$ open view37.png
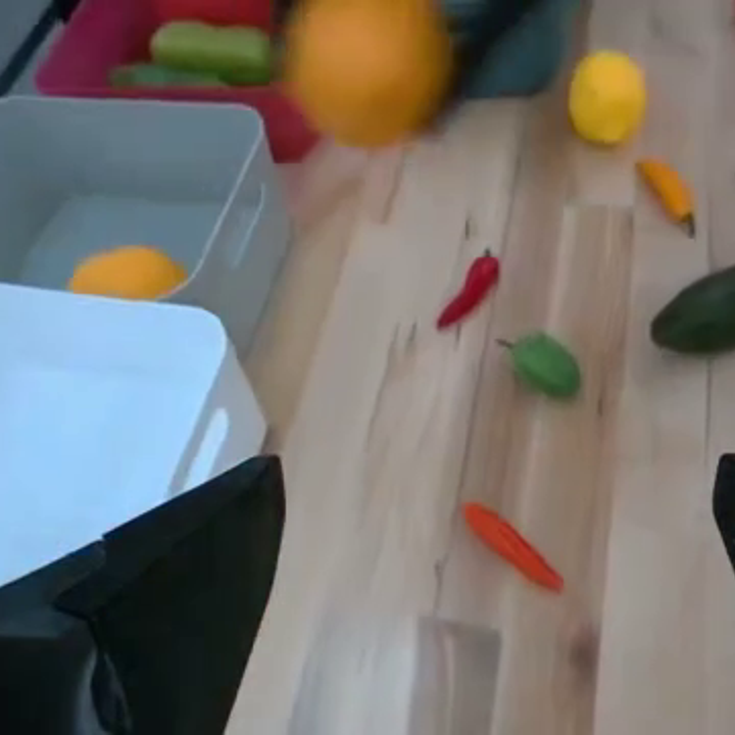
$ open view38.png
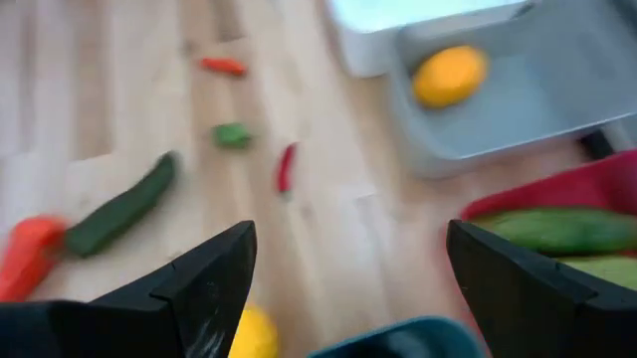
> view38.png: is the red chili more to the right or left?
left
